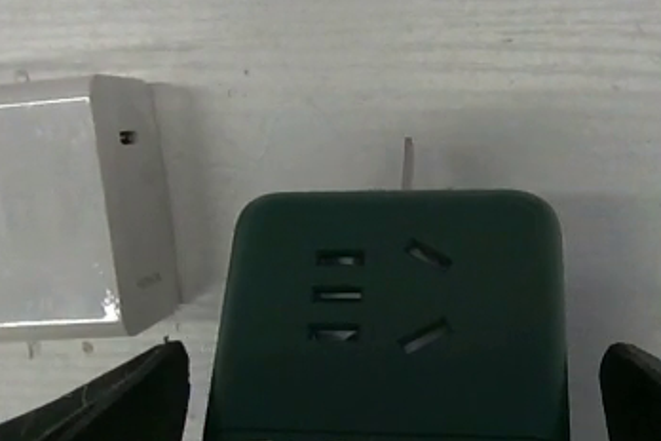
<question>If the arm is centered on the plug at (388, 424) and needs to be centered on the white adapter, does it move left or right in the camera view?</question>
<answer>left</answer>
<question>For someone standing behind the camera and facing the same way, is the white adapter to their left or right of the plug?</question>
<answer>left</answer>
